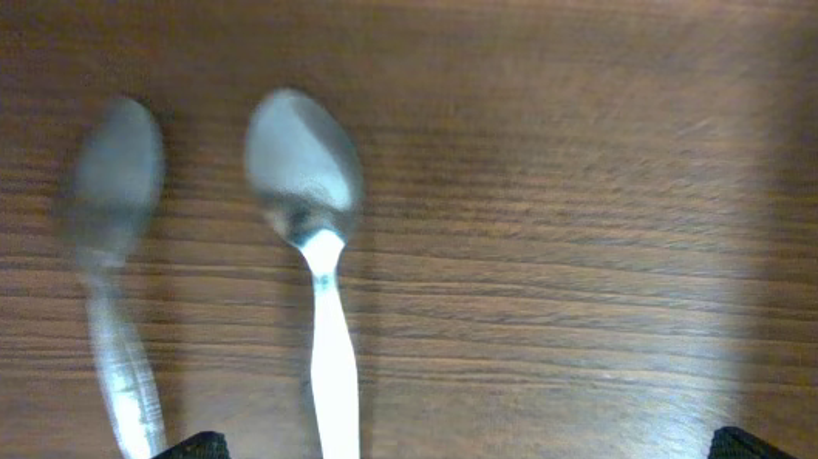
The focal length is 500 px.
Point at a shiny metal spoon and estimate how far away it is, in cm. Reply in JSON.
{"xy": [109, 198], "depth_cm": 12.3}
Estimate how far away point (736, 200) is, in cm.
13.9
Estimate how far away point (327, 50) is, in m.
0.13
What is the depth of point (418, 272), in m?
0.14
